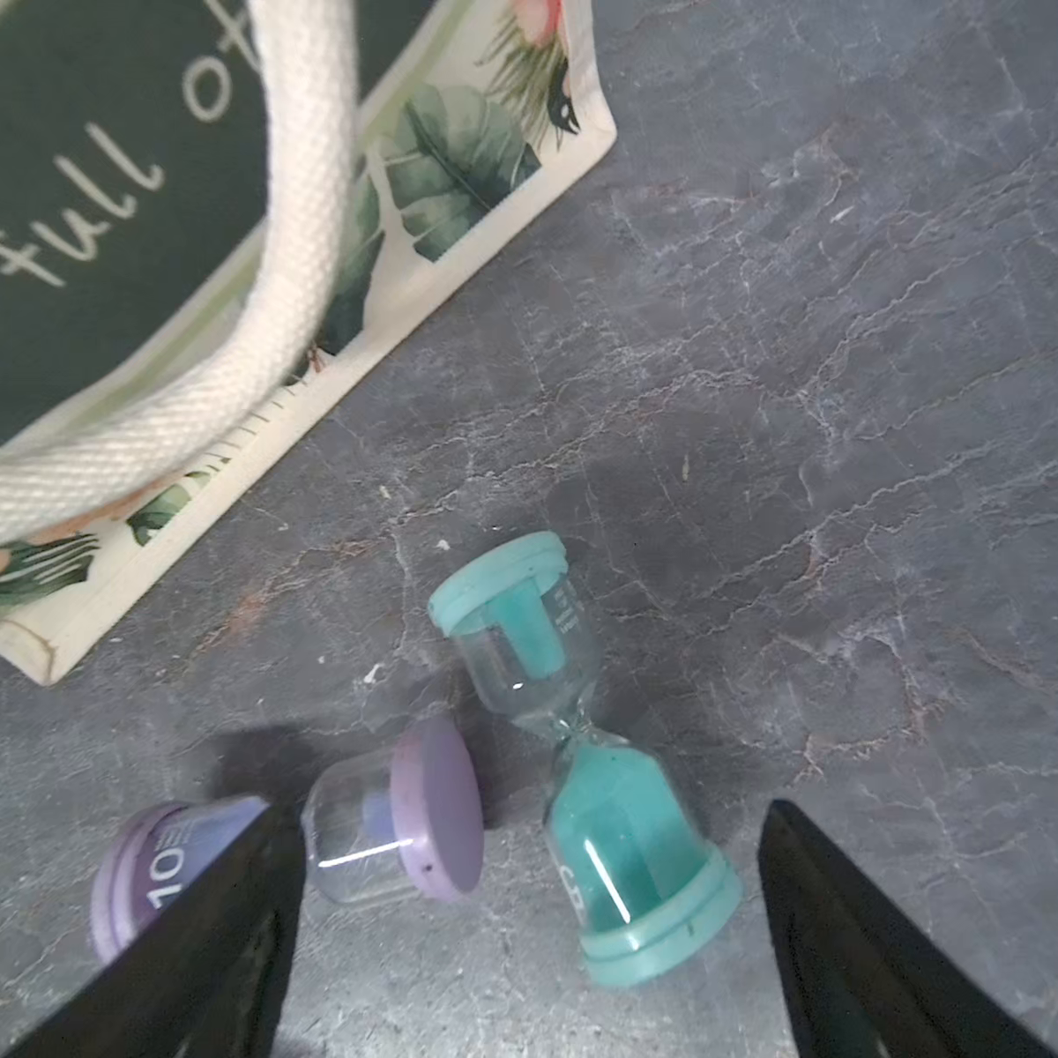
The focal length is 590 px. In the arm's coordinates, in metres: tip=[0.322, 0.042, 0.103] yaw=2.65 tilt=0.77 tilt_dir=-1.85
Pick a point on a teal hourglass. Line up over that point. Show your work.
Teal hourglass: pixel (605, 823)
Going straight down, the gripper lands at: (583, 799)
Gap right in the image ≈ 0.005 m
Gap up in the image ≈ -0.004 m
Image right, in the arm's axes = (cos(yaw), sin(yaw)) = (cos(2.65), sin(2.65)) = (-0.882, 0.472)
Image up, in the arm's axes = (-sin(yaw), cos(yaw)) = (-0.472, -0.882)
Move = gap right × image right + gap up × image up = 0.005 × (-0.882, 0.472) + (-0.004) × (-0.472, -0.882) = (-0.003, 0.006) m
New position = tip + move = (0.322, 0.042) + (-0.003, 0.006) = (0.319, 0.048) m
Length of the move = √((-0.003)² + 0.006²) = 0.007 m
Lined up before the move (within 0.02 m)? 0.007 < 0.02, so yes
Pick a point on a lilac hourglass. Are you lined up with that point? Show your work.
Lilac hourglass: pixel (435, 816)
Going straight down, the gripper lands at: (583, 799)
Gap right in the image ≈ -0.037 m
Gap up in the image ≈ -0.004 m
Image right, in the arm's axes = (cos(yaw), sin(yaw)) = (cos(2.65), sin(2.65)) = (-0.882, 0.472)
Image up, in the arm's axes = (-sin(yaw), cos(yaw)) = (-0.472, -0.882)
Move = gap right × image right + gap up × image up = -0.037 × (-0.882, 0.472) + (-0.004) × (-0.472, -0.882) = (0.035, -0.014) m
New position = tip + move = (0.322, 0.042) + (0.035, -0.014) = (0.357, 0.028) m
Length of the move = √(0.035² + (-0.014)²) = 0.038 m
Lined up (within 0.02 m)? 0.038 ≥ 0.02, so no
